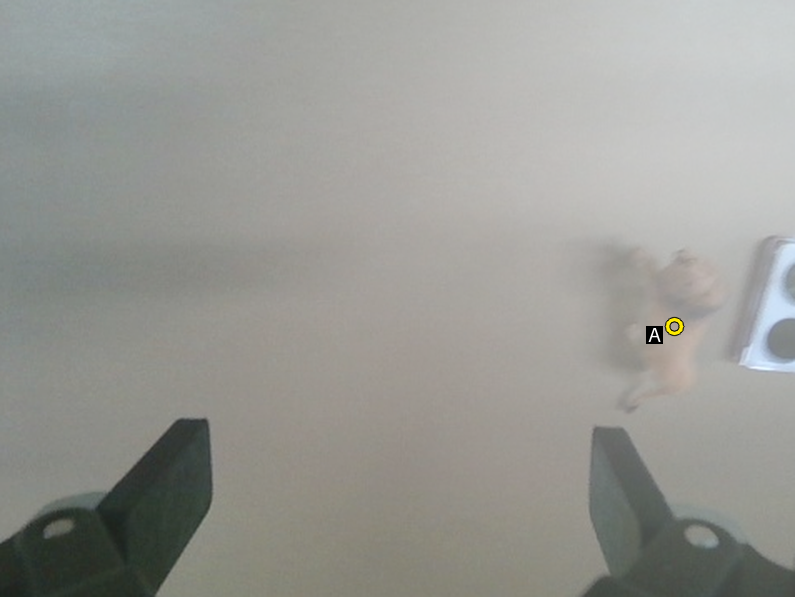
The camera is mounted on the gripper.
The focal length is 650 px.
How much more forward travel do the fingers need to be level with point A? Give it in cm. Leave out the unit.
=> 18.7
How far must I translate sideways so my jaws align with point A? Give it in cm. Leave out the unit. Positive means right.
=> +13.7
